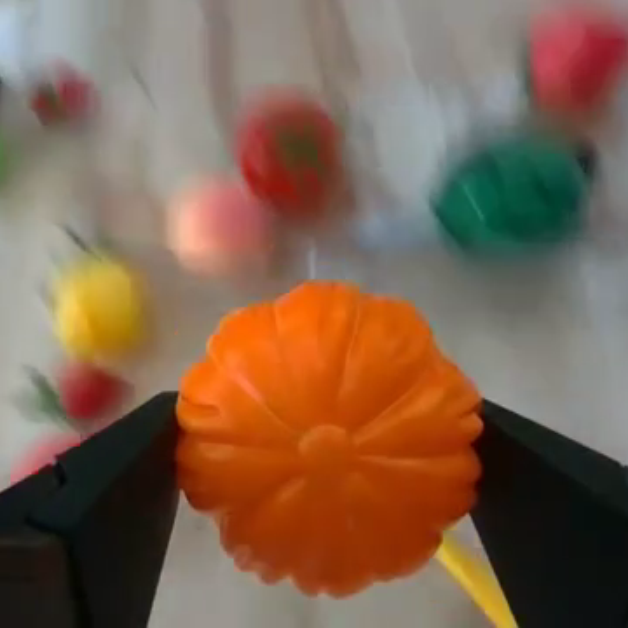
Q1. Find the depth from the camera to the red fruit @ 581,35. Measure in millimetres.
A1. Its depth is about 253 mm.

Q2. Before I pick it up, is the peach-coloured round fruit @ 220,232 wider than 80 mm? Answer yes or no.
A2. No

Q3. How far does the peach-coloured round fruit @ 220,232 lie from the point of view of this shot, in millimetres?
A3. It's 276 mm away.

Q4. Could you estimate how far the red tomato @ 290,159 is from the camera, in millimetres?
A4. It's roughly 283 mm from the lens.

